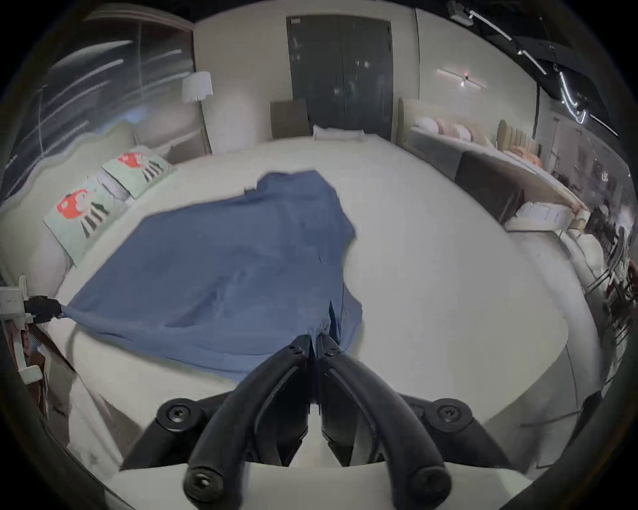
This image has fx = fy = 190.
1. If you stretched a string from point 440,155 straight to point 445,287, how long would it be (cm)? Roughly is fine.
205 centimetres
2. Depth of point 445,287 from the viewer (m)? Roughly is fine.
0.24 metres
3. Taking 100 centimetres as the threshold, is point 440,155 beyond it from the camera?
yes
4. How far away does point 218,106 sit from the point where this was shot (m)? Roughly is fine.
1.91 metres
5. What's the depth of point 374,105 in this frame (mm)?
2123 millimetres
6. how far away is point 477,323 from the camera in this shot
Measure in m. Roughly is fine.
0.19 metres
